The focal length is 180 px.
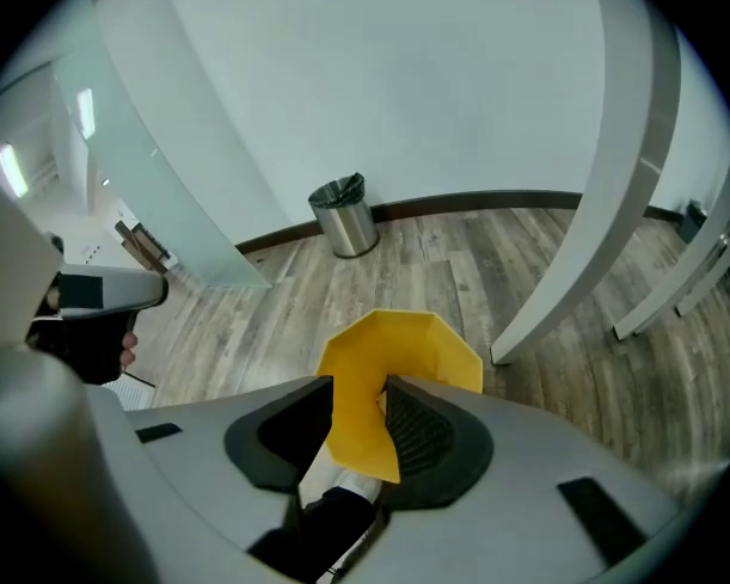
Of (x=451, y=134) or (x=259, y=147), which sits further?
(x=259, y=147)

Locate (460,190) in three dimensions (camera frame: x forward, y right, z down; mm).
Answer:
(738, 462, -484)

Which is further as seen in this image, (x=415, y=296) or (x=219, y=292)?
(x=219, y=292)

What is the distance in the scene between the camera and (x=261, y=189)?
830 mm

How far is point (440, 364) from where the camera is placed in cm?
28.9

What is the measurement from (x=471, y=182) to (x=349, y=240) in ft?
2.099

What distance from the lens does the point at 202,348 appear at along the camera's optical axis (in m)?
0.763

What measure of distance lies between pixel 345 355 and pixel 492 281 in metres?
0.561

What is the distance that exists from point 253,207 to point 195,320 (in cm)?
85.2

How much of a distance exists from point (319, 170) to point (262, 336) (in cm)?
80.4

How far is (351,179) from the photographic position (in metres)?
0.697

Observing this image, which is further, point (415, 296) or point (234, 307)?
point (234, 307)

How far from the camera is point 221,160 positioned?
681 millimetres

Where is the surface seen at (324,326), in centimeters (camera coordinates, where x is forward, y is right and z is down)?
(64.3, -14.8, 12.7)

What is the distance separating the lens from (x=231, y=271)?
0.835 meters

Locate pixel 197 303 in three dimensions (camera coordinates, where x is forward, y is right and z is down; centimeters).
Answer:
(105.1, -124.4, 10.0)

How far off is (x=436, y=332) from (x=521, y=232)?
766 mm

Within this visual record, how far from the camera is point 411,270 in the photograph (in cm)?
68.3

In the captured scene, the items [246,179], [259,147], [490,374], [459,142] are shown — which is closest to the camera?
[490,374]

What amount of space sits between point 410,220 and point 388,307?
20.29 inches

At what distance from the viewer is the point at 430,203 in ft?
2.655

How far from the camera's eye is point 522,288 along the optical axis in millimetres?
503

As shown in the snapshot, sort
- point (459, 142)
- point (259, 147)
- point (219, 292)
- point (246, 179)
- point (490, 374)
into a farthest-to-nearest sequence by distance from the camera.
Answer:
point (219, 292) > point (246, 179) > point (259, 147) > point (459, 142) > point (490, 374)
